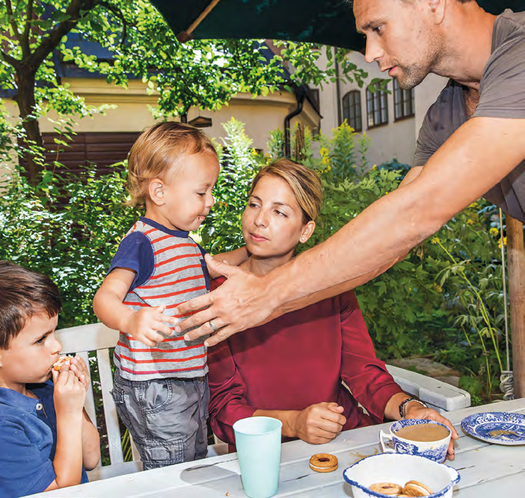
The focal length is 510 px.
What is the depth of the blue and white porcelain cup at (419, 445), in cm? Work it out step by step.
Edge pixels: (380, 430), (449, 443)
Real size ≈ 15.9 cm
Size in the image = √((449 − 380)² + (443 − 430)²) = 70 px
Distance from the camera = focal length × real size ÷ size in the image = 510 × 15.9 ÷ 70 = 115.8 cm
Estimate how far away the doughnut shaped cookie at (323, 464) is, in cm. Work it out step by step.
Edge pixels: (309, 463), (338, 463)
Real size ≈ 7.1 cm
Size in the image = 338 − 309 = 29 px
Distance from the camera = focal length × real size ÷ size in the image = 510 × 7.1 ÷ 29 = 124.9 cm
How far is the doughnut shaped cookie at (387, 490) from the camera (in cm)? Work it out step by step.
Edge pixels: (369, 487), (402, 490)
Real size ≈ 6.5 cm
Size in the image = √((402 − 369)² + (490 − 487)²) = 33 px
Distance from the camera = focal length × real size ÷ size in the image = 510 × 6.5 ÷ 33 = 100.5 cm
